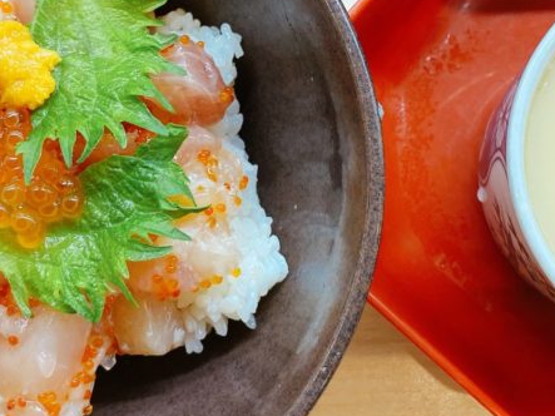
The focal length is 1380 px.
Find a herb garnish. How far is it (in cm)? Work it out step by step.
Pixel: (99, 232)
Edges: (16, 298), (186, 134)
Size in the image = sqrt((186 - 16)^2 + (298 - 134)^2) = 236 px
True size: about 5.5 cm
Distance from the camera = focal length * true size / size in the image = 1380 * 5.5 / 236 = 32.2 cm
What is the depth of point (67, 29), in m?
0.328
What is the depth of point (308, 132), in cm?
33.9
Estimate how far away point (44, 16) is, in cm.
32.9
